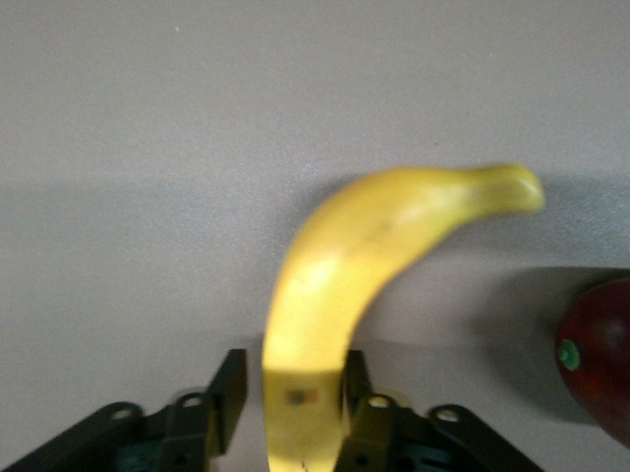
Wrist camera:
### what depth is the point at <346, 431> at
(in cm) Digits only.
14.4

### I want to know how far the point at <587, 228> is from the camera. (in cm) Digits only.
15.0

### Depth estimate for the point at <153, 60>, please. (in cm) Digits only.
17.5

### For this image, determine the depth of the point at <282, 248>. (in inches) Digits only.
6.8

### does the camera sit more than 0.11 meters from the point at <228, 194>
Yes

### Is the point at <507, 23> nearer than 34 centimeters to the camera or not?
Yes

